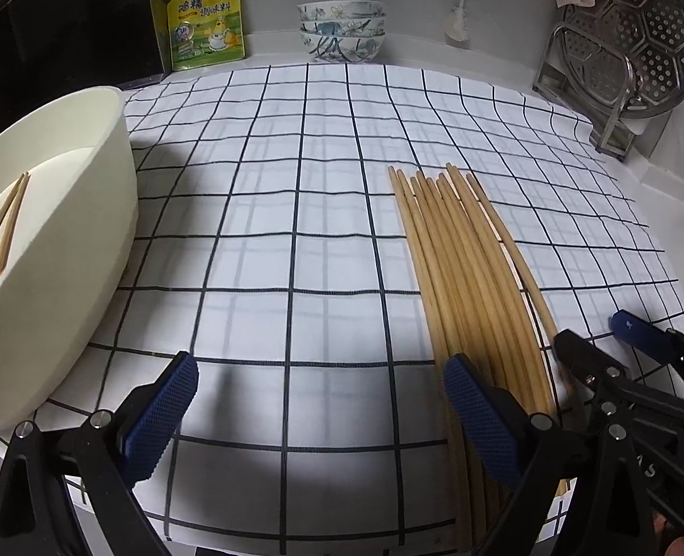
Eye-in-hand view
Q: Range to the matt cream plastic tub at (x=83, y=211) (m)?
A: 0.094
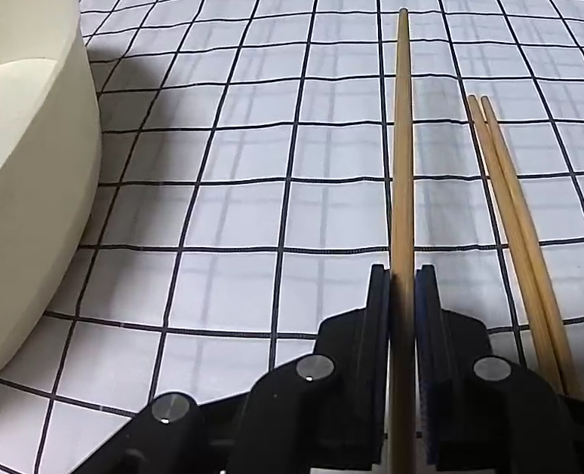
Q: Range to the wooden chopstick at (x=402, y=139) (m)?
A: 0.157
